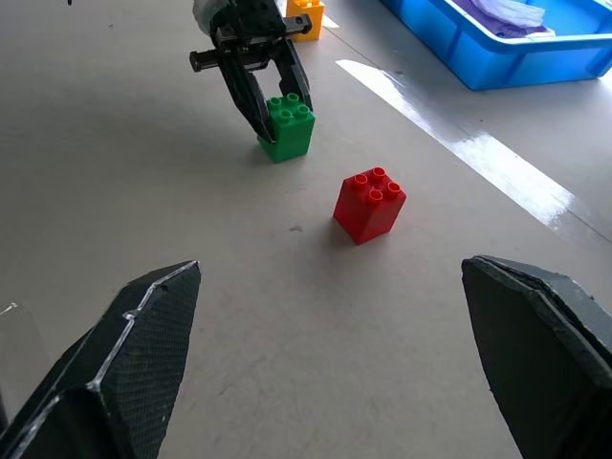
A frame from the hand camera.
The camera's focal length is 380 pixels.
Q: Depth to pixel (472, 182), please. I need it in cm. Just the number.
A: 30.5
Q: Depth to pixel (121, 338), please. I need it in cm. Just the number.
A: 6.4
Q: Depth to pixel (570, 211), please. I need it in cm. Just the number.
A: 29.6
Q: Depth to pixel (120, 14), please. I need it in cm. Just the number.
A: 40.0
